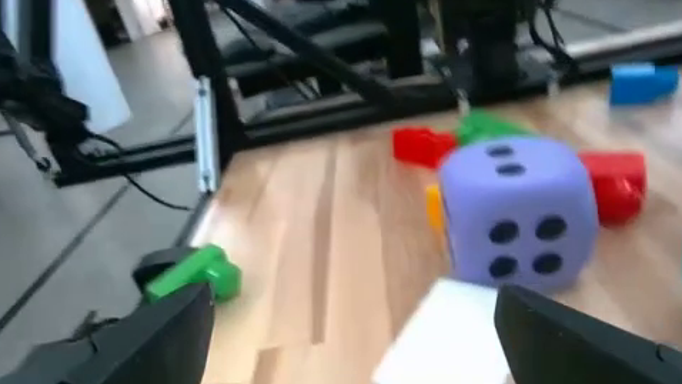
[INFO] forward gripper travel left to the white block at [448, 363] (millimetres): 104
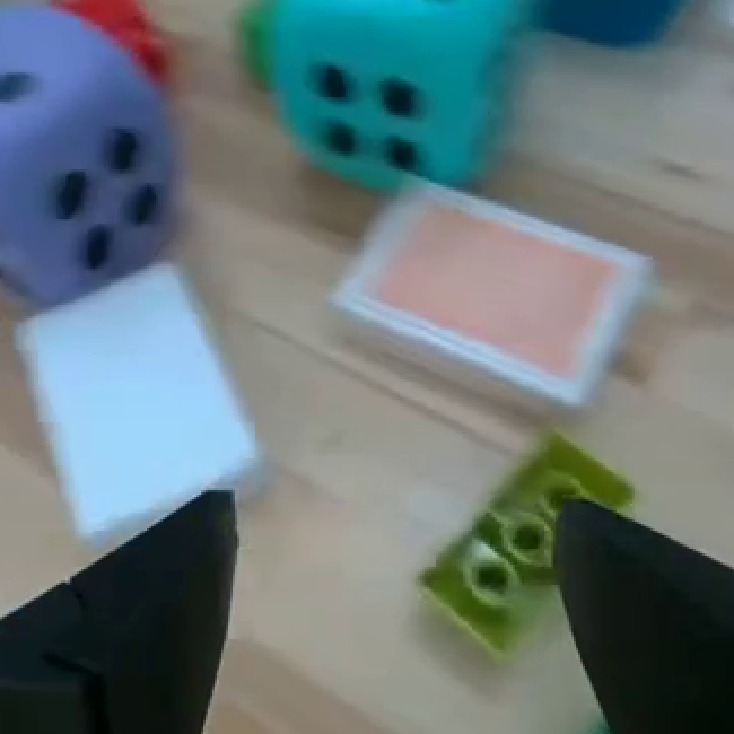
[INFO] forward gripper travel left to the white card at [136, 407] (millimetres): 130
